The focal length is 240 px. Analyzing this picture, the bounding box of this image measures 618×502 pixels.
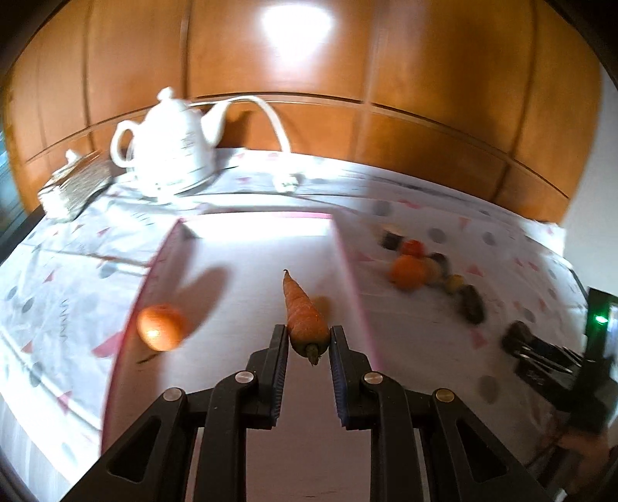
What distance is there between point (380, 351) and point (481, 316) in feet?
0.436

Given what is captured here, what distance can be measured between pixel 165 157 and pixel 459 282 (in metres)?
0.452

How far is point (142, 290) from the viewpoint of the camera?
0.174 meters

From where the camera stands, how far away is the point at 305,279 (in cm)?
23.7

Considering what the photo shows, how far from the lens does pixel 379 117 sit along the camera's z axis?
15.47 inches

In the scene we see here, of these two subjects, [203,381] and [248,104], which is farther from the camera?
[248,104]

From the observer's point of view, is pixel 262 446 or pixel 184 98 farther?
pixel 184 98

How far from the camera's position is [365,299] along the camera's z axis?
22.9cm

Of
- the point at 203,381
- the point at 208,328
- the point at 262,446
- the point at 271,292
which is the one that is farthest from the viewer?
the point at 271,292

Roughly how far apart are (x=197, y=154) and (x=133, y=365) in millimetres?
327

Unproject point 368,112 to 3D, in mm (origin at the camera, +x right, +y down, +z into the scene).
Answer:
(124, -313, 390)

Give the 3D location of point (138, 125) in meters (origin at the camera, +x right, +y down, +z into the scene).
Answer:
(-0.290, -0.248, 0.276)

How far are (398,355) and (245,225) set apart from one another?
21.6cm

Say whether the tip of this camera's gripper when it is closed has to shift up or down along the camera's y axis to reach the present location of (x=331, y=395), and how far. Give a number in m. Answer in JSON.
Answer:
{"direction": "down", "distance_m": 0.058}

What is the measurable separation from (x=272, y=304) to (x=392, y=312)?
0.116 m

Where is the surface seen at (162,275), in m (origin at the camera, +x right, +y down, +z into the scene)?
(-0.148, 0.007, 0.210)

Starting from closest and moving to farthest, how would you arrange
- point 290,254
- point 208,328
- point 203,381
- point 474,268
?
point 203,381, point 208,328, point 290,254, point 474,268

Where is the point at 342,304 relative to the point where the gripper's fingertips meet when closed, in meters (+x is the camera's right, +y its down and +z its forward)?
(0.033, -0.001, 0.086)

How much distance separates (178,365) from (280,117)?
1.510 feet

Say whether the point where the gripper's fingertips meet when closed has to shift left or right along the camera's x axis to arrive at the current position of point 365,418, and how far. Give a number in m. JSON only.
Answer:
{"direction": "right", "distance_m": 0.019}

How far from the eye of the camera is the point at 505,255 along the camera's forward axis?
33.5cm

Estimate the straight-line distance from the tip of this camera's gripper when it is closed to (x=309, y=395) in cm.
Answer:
6.1

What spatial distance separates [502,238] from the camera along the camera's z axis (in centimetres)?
34.8

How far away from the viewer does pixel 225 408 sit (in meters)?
0.062

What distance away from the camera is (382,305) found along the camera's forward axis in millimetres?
226

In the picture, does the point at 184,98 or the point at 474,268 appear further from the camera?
the point at 184,98

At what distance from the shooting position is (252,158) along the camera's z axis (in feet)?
1.409
